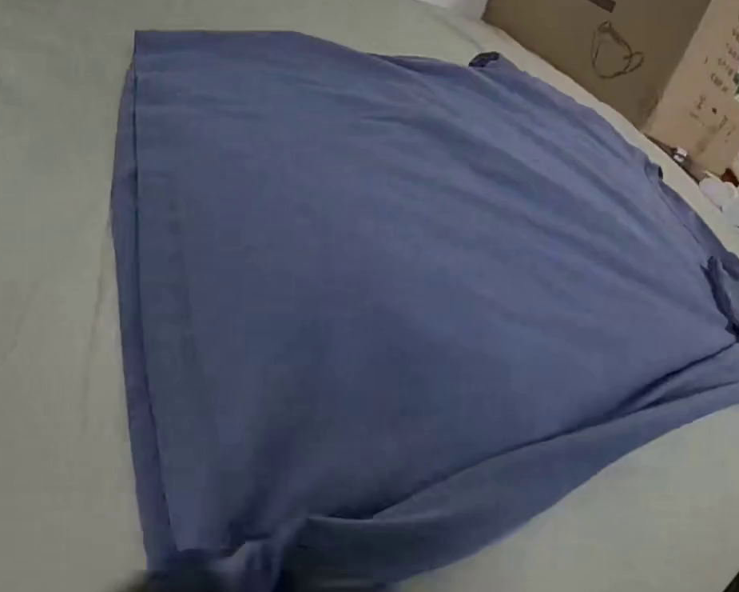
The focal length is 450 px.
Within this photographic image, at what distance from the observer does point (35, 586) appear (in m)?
0.088

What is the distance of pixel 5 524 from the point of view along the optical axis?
0.095 m

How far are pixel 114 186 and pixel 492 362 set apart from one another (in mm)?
207

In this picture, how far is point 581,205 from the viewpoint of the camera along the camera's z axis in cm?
34.8

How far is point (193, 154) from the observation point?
244 mm

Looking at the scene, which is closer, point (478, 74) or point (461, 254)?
point (461, 254)

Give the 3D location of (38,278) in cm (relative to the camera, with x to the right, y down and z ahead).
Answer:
(-13.9, -1.2, 15.9)

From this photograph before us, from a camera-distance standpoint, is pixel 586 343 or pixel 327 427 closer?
pixel 327 427

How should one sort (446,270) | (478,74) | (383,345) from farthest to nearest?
(478,74), (446,270), (383,345)

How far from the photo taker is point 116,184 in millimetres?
213

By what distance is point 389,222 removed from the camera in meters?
0.243

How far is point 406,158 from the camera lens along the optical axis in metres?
0.302

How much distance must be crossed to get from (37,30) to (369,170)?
446 mm

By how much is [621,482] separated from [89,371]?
9.38 inches

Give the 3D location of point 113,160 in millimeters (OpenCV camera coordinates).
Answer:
(-141, -84, 227)

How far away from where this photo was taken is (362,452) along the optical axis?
0.498 feet

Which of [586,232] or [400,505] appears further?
[586,232]

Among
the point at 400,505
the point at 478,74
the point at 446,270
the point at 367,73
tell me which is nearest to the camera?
the point at 400,505

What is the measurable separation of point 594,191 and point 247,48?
1.087 feet

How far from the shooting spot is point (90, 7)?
457mm

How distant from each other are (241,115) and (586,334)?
0.824ft

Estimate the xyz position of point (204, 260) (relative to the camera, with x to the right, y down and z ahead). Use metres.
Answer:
(-0.071, -0.017, 0.190)

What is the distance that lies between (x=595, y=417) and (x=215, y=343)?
0.580 feet
